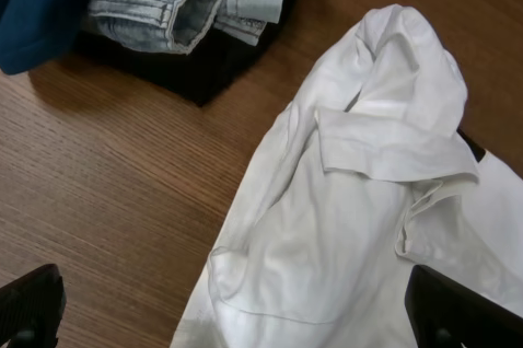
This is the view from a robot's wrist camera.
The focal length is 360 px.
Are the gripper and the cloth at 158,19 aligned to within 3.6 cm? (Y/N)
N.

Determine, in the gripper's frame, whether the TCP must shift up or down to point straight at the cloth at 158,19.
Move up.

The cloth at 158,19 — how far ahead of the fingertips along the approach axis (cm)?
11.7 cm in the pointing direction.

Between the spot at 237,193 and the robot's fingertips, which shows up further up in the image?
The spot at 237,193 is further up in the image.

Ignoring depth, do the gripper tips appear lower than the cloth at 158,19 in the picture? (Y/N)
Y.

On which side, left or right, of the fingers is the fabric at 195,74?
Easy: left.

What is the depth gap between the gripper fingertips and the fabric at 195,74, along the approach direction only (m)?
The fabric at 195,74: 0.165 m.

